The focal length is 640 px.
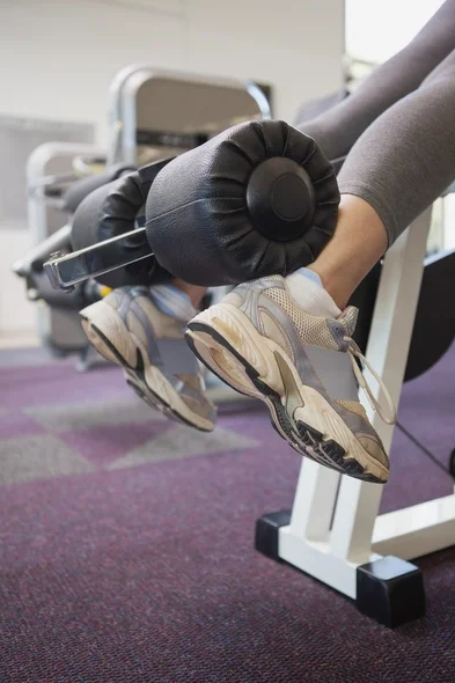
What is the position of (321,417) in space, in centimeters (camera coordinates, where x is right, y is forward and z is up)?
(8, 56, -7)

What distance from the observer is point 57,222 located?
8.86 ft

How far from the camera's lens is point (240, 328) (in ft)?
1.82

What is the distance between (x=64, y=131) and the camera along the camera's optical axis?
4343 millimetres

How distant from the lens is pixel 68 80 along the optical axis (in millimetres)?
4292

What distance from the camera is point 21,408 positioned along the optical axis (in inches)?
82.7

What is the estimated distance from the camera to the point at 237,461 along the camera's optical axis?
143 centimetres

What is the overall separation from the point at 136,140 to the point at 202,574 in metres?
1.59

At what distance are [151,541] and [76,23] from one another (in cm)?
417

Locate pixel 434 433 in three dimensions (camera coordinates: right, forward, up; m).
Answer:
(0.54, 1.65, -0.24)

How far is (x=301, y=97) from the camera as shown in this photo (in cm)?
493

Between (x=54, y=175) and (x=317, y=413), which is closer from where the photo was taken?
(x=317, y=413)

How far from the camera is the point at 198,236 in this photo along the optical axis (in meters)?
0.59

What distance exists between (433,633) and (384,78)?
0.73 metres

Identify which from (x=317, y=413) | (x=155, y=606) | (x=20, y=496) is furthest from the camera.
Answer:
(x=20, y=496)

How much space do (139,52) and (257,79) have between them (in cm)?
91

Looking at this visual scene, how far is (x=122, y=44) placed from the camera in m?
4.40

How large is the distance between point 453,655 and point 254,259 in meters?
0.46

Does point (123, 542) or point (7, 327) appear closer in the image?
point (123, 542)

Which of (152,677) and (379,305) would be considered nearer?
(152,677)

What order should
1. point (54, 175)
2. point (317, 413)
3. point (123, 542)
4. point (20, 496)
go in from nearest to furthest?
point (317, 413) → point (123, 542) → point (20, 496) → point (54, 175)

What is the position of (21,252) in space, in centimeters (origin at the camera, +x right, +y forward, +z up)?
(-141, 435, 61)

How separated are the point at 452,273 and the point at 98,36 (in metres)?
4.15
